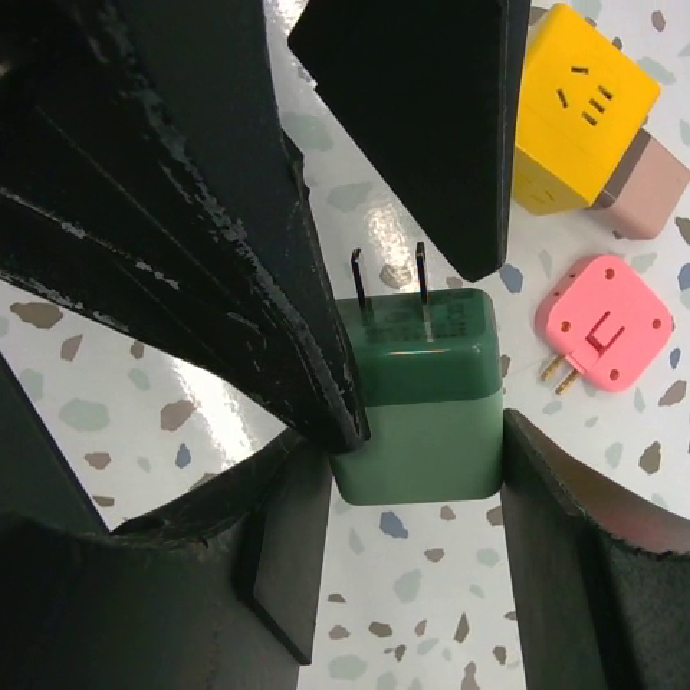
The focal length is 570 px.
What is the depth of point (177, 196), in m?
0.062
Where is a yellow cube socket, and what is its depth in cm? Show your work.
Location: (587, 99)
Edges: (515, 198), (610, 43)
Span in pixels = √((610 − 515)² + (198 − 43)²) = 182 px
Real span ≈ 7.7 cm
Depth = focal length × real span / span in pixels = 570 × 7.7 / 182 = 24.1 cm
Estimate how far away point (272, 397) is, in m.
0.105
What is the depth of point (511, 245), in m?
0.293
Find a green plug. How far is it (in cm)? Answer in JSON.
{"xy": [427, 345], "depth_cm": 11.0}
